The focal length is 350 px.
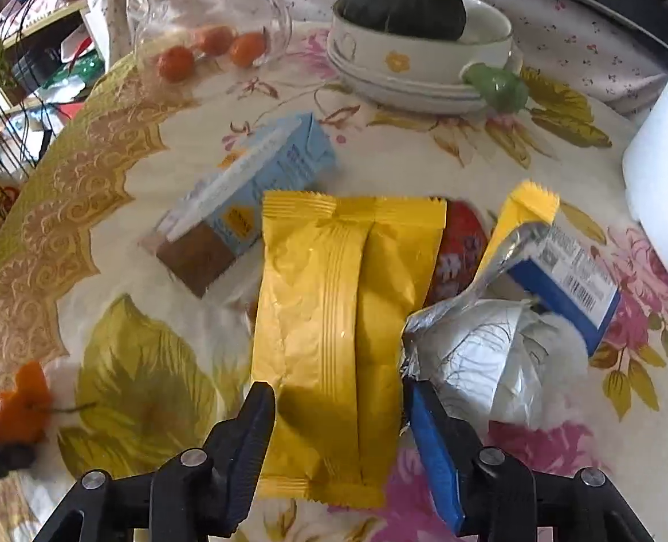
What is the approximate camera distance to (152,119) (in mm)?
275

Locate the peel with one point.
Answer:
[20, 408]

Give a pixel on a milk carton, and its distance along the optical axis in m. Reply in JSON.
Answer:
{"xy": [250, 196], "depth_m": 0.175}

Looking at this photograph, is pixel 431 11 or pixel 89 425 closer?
pixel 89 425

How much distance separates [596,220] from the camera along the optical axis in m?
0.219

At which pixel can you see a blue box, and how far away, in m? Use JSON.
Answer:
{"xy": [565, 282], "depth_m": 0.167}

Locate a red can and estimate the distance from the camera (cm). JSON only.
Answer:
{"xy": [462, 248], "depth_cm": 15.2}

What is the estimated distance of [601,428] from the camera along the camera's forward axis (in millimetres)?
148

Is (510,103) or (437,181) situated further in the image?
(437,181)

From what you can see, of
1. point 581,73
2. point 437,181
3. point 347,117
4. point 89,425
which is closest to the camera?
point 89,425

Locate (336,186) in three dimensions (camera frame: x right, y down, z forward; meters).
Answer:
(0.002, -0.056, 0.229)

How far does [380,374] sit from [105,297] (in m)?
0.183

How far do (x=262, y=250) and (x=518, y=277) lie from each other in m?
0.136

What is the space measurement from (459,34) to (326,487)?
0.311 metres

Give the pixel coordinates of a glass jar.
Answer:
(209,19)

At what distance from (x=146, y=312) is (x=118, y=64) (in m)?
0.378

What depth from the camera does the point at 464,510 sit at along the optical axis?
0.192 feet

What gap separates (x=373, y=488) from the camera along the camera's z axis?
0.118m

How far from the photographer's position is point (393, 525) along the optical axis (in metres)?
0.135

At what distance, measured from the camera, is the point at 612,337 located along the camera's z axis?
0.574 feet

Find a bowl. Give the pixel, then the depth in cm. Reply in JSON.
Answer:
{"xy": [484, 30], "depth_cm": 22.8}

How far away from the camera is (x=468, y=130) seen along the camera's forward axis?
256 millimetres

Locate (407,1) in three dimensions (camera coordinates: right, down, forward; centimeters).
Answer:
(5.1, -19.9, 19.9)
